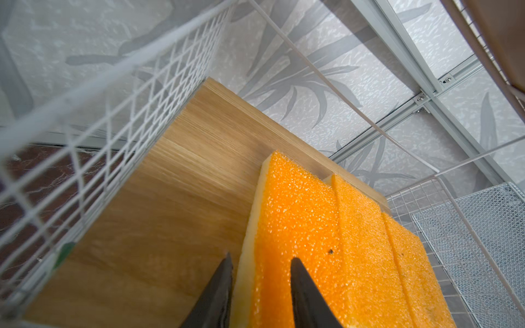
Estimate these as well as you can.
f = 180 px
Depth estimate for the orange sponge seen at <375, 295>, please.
Close to 5.2 in.
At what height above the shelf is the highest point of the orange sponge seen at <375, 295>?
It reaches 0.9 in.
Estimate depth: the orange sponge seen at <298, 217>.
It's about 5.1 in away.
